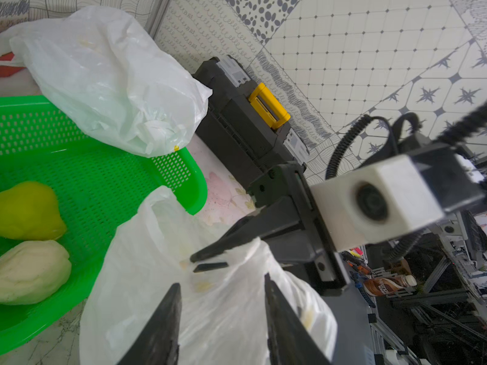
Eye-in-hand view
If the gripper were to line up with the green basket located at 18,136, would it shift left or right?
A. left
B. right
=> A. left
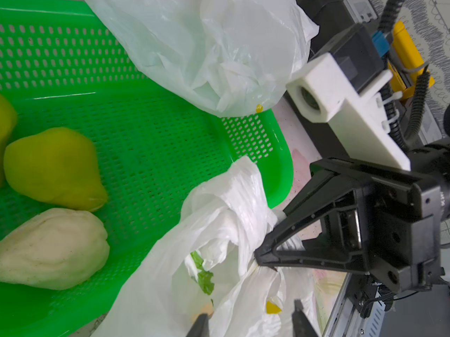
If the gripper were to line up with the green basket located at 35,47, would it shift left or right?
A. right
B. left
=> B. left
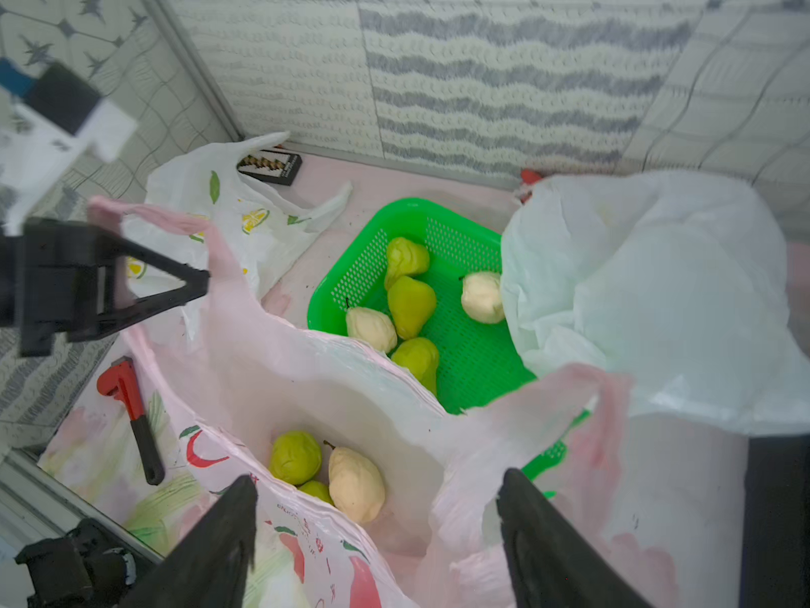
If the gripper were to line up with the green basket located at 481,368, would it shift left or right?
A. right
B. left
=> A. right
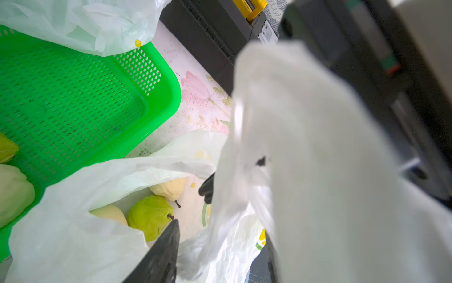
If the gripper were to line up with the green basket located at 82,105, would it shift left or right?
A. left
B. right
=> A. left
